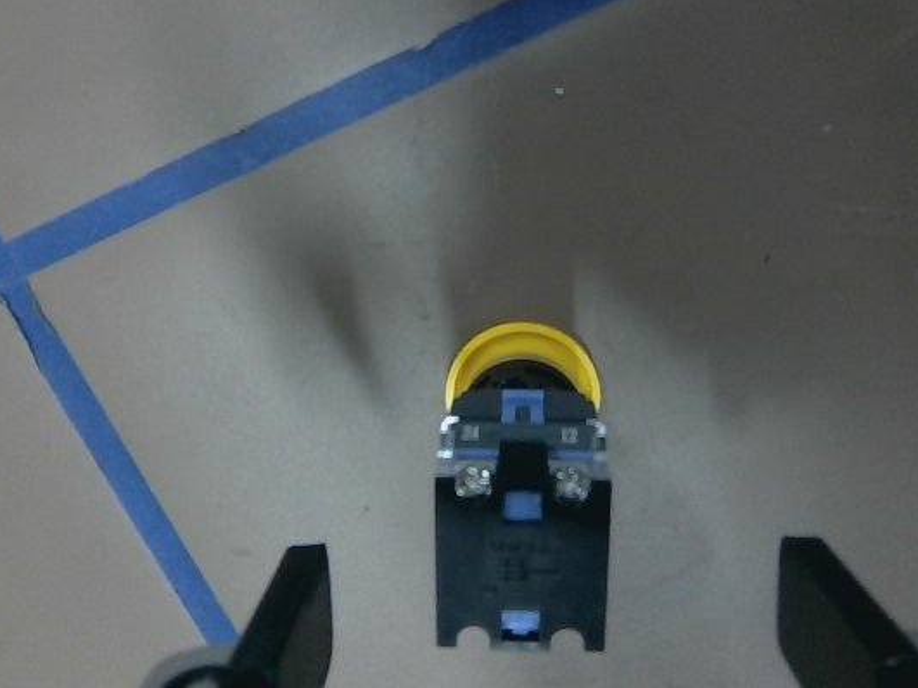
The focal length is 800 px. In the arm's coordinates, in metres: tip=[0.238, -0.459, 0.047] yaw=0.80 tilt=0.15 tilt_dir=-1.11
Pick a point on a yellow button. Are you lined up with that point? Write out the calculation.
Yellow button: at (516, 524)
Where the gripper would land: (548, 563)
Gap right in the image ~ -0.007 m
Gap up in the image ~ 0.014 m
Image right, in the arm's axes = (cos(yaw), sin(yaw)) = (cos(0.80), sin(0.80)) = (0.697, 0.717)
Image up, in the arm's axes = (-sin(yaw), cos(yaw)) = (-0.717, 0.697)
Move = gap right * image right + gap up * image up = -0.007 * (0.697, 0.717) + 0.014 * (-0.717, 0.697) = (-0.015, 0.005) m
Target = tip + move = (0.238, -0.459) + (-0.015, 0.005) = (0.223, -0.454) m
Length of the move = sqrt((-0.015)**2 + 0.005**2) = 0.016 m
Lined up (within 0.02 m)? 0.016 < 0.02, so yes
